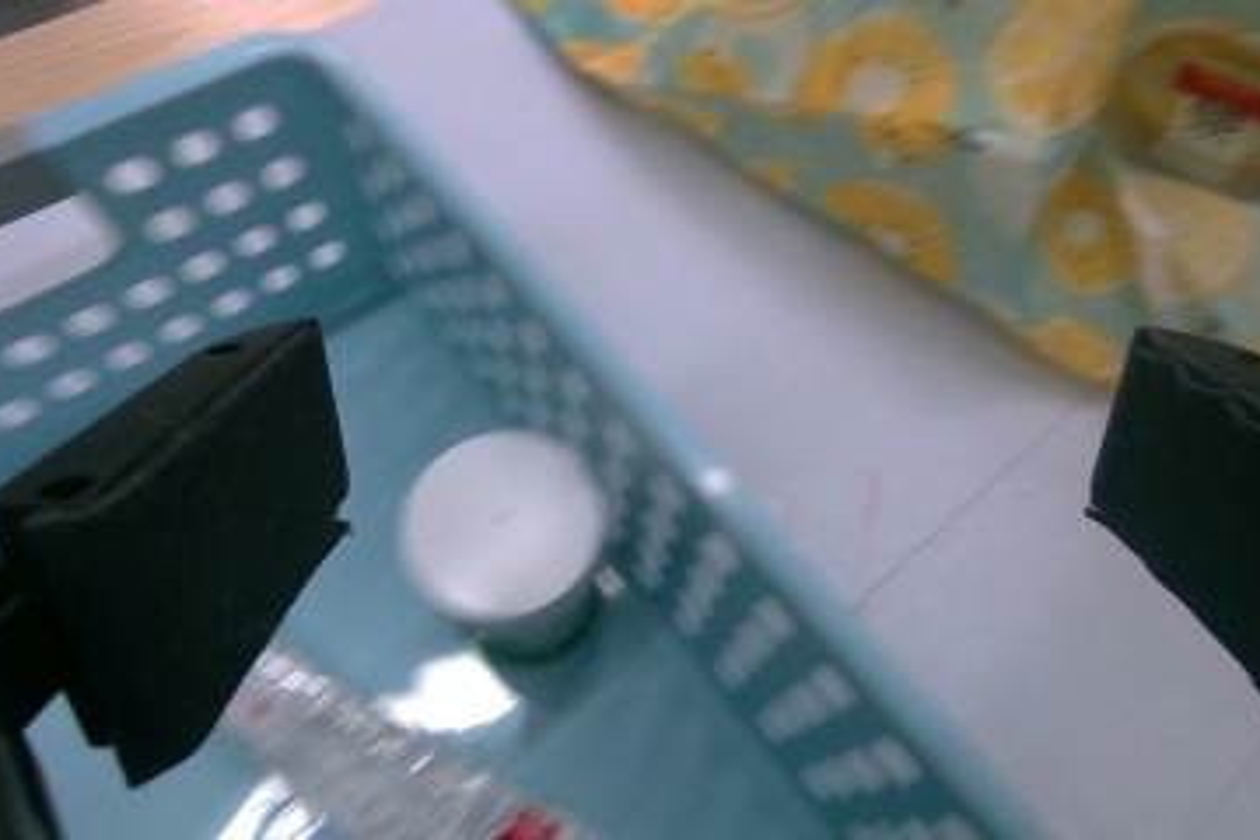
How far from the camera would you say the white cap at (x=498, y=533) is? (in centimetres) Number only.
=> 15.3
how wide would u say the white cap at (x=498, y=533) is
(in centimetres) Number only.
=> 4.2
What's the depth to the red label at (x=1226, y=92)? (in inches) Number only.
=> 10.9
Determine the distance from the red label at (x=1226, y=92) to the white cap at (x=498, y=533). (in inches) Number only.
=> 12.0
